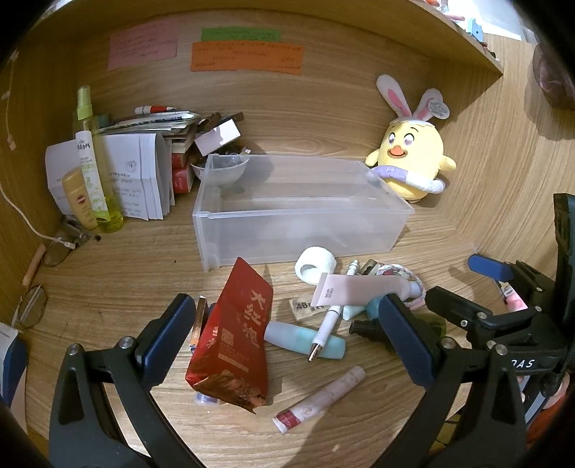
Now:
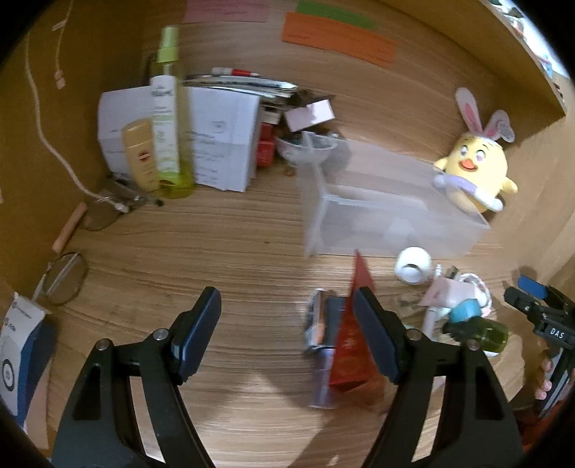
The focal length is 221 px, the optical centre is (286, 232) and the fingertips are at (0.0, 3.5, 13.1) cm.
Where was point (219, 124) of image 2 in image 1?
[131, 164]
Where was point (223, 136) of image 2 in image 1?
[136, 174]
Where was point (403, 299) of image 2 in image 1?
[299, 301]
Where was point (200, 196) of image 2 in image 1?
[129, 227]
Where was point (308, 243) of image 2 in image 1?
[203, 258]
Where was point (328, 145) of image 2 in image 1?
[239, 162]
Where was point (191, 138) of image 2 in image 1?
[114, 178]
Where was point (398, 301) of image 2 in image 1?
[293, 304]
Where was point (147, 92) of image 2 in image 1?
[74, 145]
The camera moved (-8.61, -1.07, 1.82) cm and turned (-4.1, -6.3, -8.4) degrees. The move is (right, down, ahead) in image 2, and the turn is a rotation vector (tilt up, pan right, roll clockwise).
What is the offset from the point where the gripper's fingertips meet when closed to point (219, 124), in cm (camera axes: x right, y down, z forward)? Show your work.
Same point in image 1: (131, 164)
Lens distortion: too large to triangulate
Depth by eye ≈ 22.6 cm
Right of the camera ≈ -7.9 cm
Down from the camera ≈ -12.4 cm
From the fingertips = (right, down, depth) − fingertips = (-7.9, -12.4, 22.6) − (0.0, 3.5, 13.1) = (-7.9, -15.9, 9.5) cm
Would the fingertips close on that exact spot? no
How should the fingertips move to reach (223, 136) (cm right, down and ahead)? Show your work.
Same point in image 1: (136, 174)
Lens distortion: too large to triangulate
Depth by eye ≈ 23.4 cm
Right of the camera ≈ -7.4 cm
Down from the camera ≈ -11.2 cm
From the fingertips = (right, down, depth) − fingertips = (-7.4, -11.2, 23.4) − (0.0, 3.5, 13.1) = (-7.4, -14.7, 10.3) cm
Would the fingertips close on that exact spot? no
